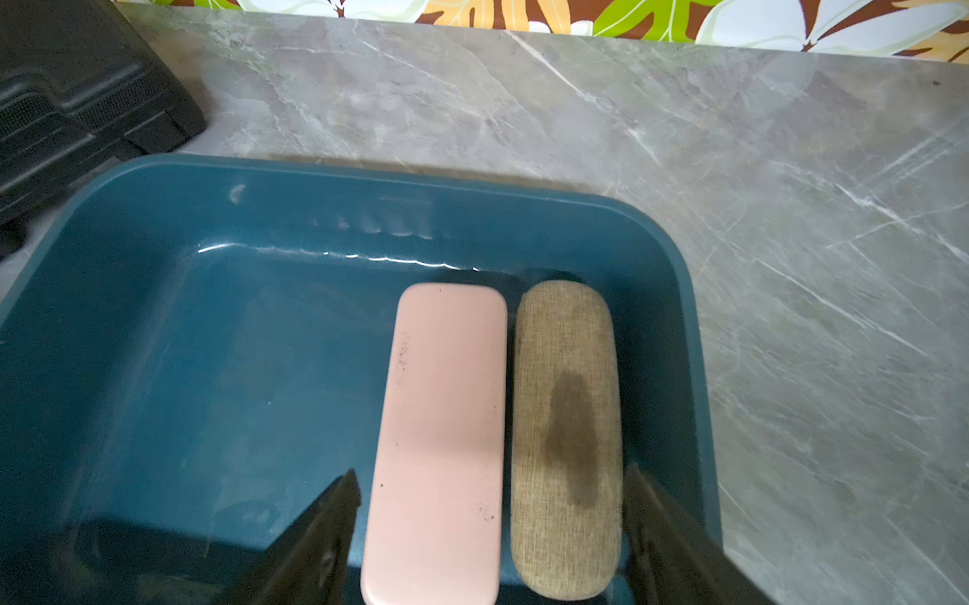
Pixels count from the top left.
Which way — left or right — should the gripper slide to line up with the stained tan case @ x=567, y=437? right
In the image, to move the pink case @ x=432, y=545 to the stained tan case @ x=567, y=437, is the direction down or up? up
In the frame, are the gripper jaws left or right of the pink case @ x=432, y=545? right
